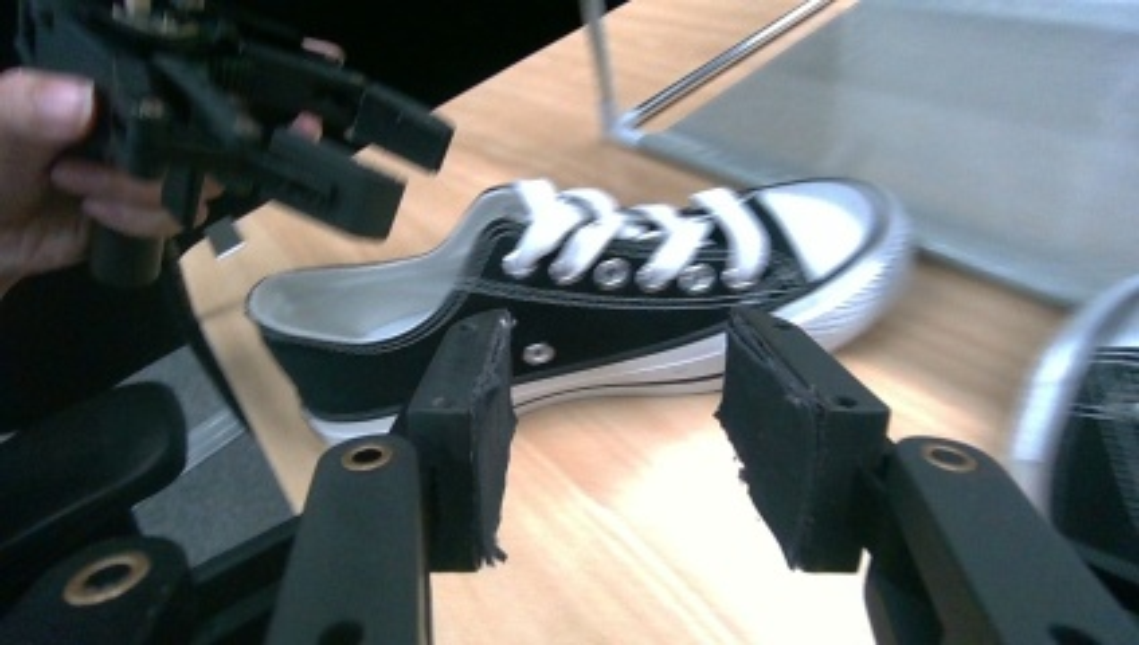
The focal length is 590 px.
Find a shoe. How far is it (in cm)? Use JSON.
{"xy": [619, 283], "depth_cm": 20.6}
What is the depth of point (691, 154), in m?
0.344
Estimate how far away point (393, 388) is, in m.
0.218
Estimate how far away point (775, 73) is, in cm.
39.2
